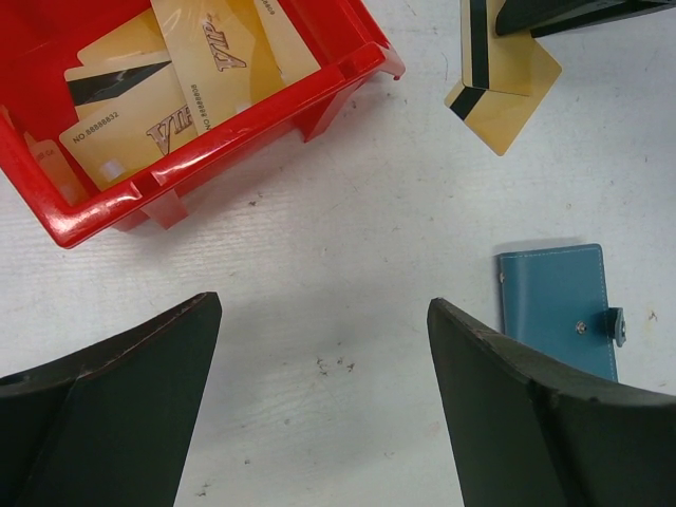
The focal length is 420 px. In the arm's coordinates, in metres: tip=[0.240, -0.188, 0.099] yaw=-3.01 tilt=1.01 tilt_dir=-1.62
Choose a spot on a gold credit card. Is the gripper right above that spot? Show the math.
Gold credit card: at (214, 37)
Going straight down, the gripper lands at: (286, 302)
Error right in the image ≈ -0.044 m
Error up in the image ≈ 0.140 m
Image right, in the arm's axes = (cos(yaw), sin(yaw)) = (cos(-3.01), sin(-3.01)) = (-0.991, -0.131)
Image up, in the arm's axes = (-sin(yaw), cos(yaw)) = (0.131, -0.991)
Move = error right * image right + error up * image up = -0.044 * (-0.991, -0.131) + 0.140 * (0.131, -0.991) = (0.062, -0.133) m
New position = tip + move = (0.240, -0.188) + (0.062, -0.133) = (0.302, -0.321) m
Distance to move = sqrt(0.062^2 + (-0.133)^2) = 0.147 m
Lined up (within 0.02 m)? 0.147 >= 0.02, so no
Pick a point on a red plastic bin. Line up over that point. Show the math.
Red plastic bin: at (43, 32)
Going straight down, the gripper lands at: (286, 302)
Error right in the image ≈ -0.122 m
Error up in the image ≈ 0.127 m
Image right, in the arm's axes = (cos(yaw), sin(yaw)) = (cos(-3.01), sin(-3.01)) = (-0.991, -0.131)
Image up, in the arm's axes = (-sin(yaw), cos(yaw)) = (0.131, -0.991)
Move = error right * image right + error up * image up = -0.122 * (-0.991, -0.131) + 0.127 * (0.131, -0.991) = (0.138, -0.110) m
New position = tip + move = (0.240, -0.188) + (0.138, -0.110) = (0.378, -0.298) m
Distance to move = sqrt(0.138^2 + (-0.110)^2) = 0.176 m
Lined up already (within 0.02 m)? 0.176 >= 0.02, so no
